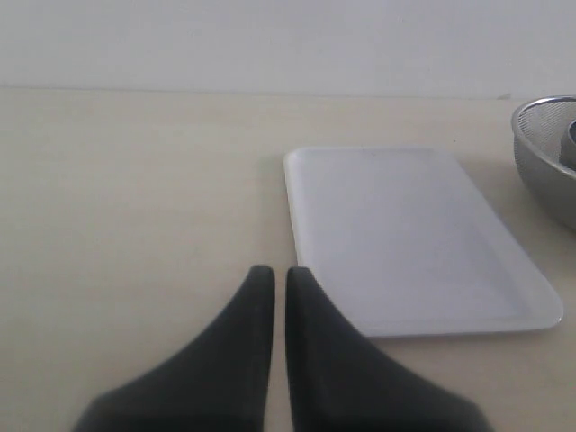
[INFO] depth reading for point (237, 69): 63 centimeters
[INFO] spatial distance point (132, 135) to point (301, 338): 51 centimeters
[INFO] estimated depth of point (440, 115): 63 centimeters
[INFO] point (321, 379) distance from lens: 6 centimeters
